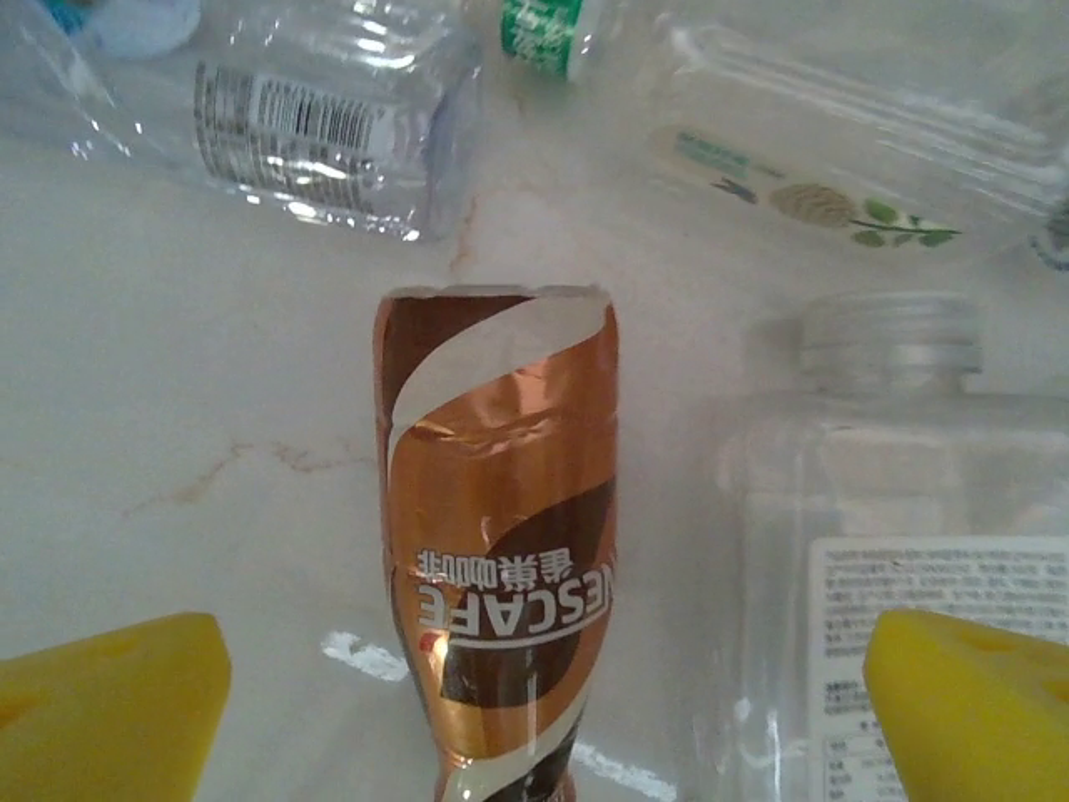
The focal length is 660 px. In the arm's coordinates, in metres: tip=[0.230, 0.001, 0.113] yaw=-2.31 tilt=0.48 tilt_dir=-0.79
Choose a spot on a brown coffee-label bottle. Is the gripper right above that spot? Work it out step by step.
Brown coffee-label bottle: pixel (498, 552)
Going straight down, the gripper lands at: (541, 575)
Offset right in the picture ≈ -0.008 m
Offset up in the picture ≈ 0.006 m
Picture right, in the arm's axes = (cos(yaw), sin(yaw)) = (cos(-2.31), sin(-2.31)) = (-0.674, -0.739)
Picture up, in the arm's axes = (-sin(yaw), cos(yaw)) = (0.739, -0.674)
Move = offset right · picture right + offset up · picture up = -0.008 · (-0.674, -0.739) + 0.006 · (0.739, -0.674) = (0.010, 0.002) m
Goal = tip + move = (0.230, 0.001) + (0.010, 0.002) = (0.240, 0.003) m
Distance to move = √(0.010² + 0.002²) = 0.010 m
Lined up (within 0.02 m)? 0.010 < 0.02, so yes
